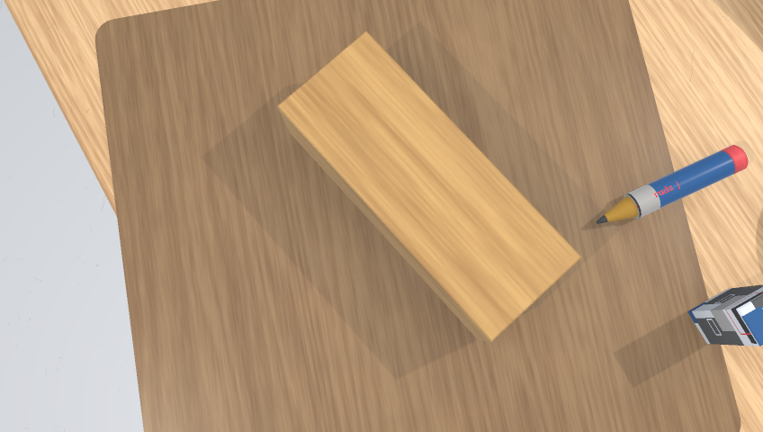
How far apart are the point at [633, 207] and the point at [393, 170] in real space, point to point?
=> 14.5 cm
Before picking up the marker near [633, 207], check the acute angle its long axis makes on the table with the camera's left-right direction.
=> 25 deg
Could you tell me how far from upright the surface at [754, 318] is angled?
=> 90 deg
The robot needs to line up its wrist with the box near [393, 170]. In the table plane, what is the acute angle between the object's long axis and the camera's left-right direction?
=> 48 deg
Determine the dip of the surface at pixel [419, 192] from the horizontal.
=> 0 deg
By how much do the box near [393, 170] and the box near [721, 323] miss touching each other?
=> 7.9 cm
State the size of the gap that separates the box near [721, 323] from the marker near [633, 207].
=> 5.9 cm
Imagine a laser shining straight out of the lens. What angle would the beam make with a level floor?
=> 81 deg
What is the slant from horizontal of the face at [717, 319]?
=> 90 deg
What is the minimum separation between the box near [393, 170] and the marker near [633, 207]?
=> 3.3 cm
